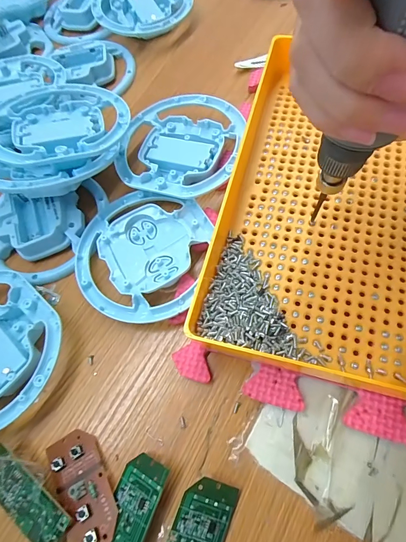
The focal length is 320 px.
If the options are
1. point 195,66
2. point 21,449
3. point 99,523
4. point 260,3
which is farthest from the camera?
point 260,3

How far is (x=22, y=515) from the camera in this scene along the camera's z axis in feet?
0.587

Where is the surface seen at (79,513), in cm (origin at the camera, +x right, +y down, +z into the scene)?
(-6.6, 13.0, 17.2)

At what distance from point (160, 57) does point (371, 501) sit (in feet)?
1.306

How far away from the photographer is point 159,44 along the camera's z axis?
1.124 feet

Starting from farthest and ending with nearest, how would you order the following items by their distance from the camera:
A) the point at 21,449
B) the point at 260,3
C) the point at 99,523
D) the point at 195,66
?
the point at 260,3, the point at 195,66, the point at 21,449, the point at 99,523

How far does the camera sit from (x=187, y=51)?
0.328 metres

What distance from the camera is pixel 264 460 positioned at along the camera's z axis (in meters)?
0.179

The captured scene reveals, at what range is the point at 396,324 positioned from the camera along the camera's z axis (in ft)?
0.595

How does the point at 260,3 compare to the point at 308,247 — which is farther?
the point at 260,3

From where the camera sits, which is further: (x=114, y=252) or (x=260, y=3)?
(x=260, y=3)

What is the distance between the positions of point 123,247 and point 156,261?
0.089 feet

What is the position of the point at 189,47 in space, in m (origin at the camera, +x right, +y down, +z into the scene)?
(-0.014, -0.228, 0.330)

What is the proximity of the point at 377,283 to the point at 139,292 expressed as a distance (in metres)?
0.147

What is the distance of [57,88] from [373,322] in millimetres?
294

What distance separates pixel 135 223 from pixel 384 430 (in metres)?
0.203

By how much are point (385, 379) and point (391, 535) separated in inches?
2.93

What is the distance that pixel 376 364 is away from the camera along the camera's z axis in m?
0.174

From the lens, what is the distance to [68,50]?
0.323m

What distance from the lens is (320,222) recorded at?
212 millimetres

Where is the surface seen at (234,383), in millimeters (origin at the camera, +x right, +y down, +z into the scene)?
(20, 70, 200)

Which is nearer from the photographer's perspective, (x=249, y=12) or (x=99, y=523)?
(x=99, y=523)

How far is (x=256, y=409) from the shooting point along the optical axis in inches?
7.53
